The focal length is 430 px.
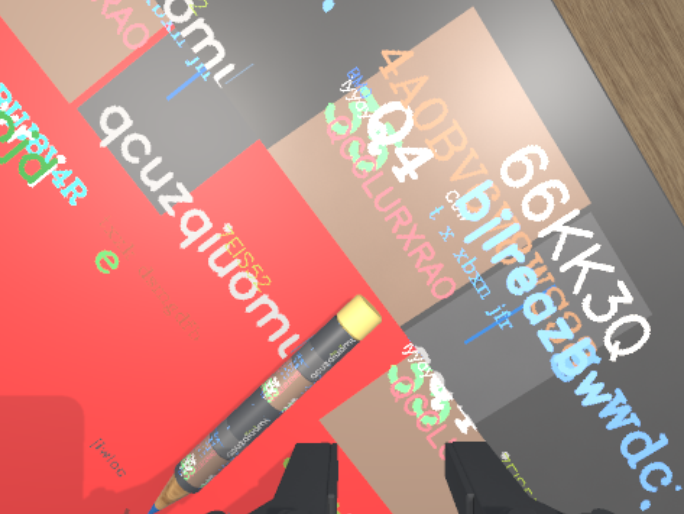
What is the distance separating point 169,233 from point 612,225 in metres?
0.191

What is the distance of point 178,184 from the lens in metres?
0.186

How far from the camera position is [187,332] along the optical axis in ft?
0.634

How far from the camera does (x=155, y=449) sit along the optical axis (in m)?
0.199

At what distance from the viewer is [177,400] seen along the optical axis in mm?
197

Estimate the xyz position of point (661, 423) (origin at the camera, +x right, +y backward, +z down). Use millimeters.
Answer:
(145, -195, 76)

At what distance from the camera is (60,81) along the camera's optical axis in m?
0.182

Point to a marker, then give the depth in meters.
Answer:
(271, 400), 0.180 meters

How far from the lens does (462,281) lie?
0.190 m

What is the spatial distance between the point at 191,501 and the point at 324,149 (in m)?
0.172

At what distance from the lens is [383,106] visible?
18.2 cm

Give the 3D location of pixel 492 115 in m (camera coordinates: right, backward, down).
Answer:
(0.063, -0.182, -0.060)

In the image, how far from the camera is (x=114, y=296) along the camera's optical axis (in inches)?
7.55

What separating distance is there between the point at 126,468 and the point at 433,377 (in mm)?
148

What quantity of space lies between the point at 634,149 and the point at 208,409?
0.217m
